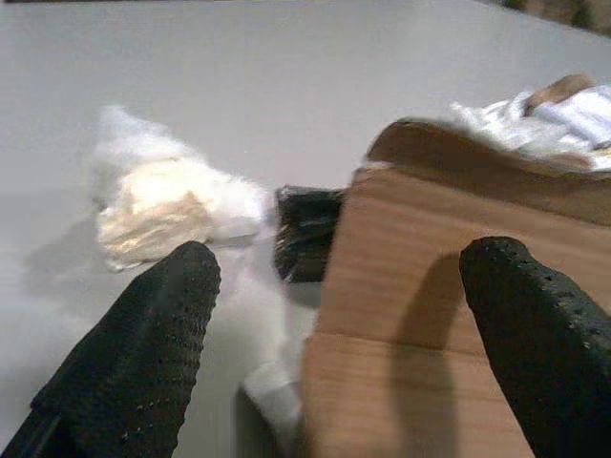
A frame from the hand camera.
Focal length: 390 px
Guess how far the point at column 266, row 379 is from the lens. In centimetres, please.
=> 13.5 centimetres
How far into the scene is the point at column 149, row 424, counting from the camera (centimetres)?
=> 6.4 centimetres
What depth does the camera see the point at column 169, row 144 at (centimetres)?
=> 15.7 centimetres
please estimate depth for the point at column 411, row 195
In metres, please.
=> 0.105 metres
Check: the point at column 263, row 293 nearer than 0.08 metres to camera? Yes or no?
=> No
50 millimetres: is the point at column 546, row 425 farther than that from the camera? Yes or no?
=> Yes
